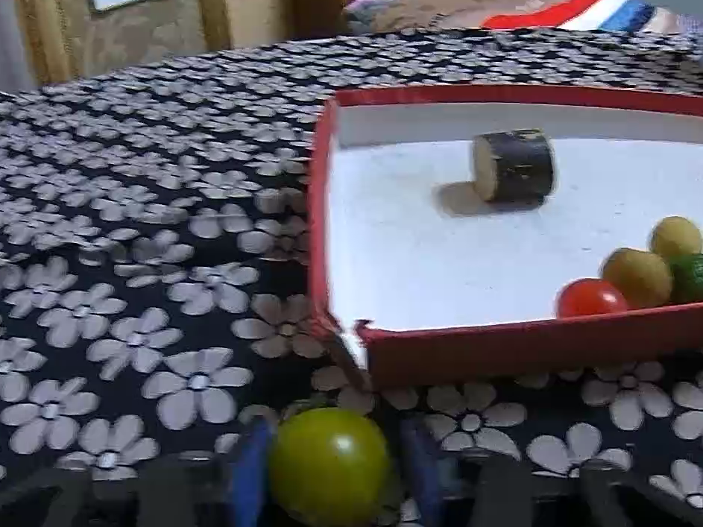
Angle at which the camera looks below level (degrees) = 36
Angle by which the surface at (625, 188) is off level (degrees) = 1
